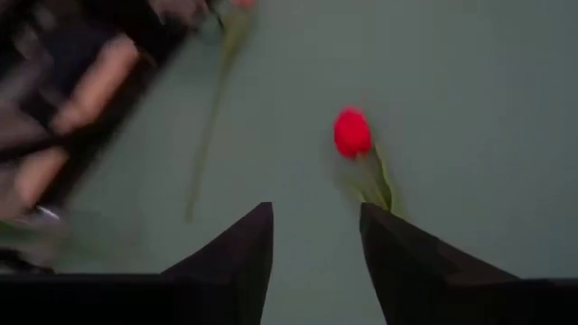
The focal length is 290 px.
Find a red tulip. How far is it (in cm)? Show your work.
Pixel: (352, 134)
Opposite edges: (344, 109), (357, 154)
Apparent size = √((357 - 344)² + (154 - 109)²) = 47 px
Physical size ≈ 4.4 cm
Depth = focal length · physical size / apparent size = 290 · 4.4 / 47 = 27.1 cm
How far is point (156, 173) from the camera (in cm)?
37.8
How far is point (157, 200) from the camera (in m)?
0.366
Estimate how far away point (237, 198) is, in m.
0.320
